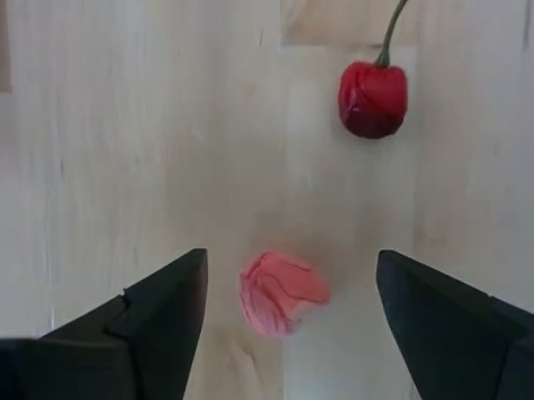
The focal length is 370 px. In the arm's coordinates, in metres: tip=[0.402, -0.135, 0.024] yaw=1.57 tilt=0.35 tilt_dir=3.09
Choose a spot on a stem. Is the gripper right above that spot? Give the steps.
Stem: at (383, 58)
Where the gripper would land: (294, 264)
Gap right in the picture ≈ 0.030 m
Gap up in the picture ≈ 0.064 m
Picture right, in the arm's axes = (cos(yaw), sin(yaw)) = (cos(1.57), sin(1.57)) = (0.001, 1.000)
Picture up, in the arm's axes = (-sin(yaw), cos(yaw)) = (-1.000, 0.001)
Move = gap right × picture right + gap up × picture up = 0.030 × (0.001, 1.000) + 0.064 × (-1.000, 0.001) = (-0.064, 0.030) m
Target = tip + move = (0.402, -0.135) + (-0.064, 0.030) = (0.338, -0.105) m
Length of the move = √((-0.064)² + 0.030²) = 0.071 m
Lined up (within 0.02 m)? 0.071 ≥ 0.02, so no
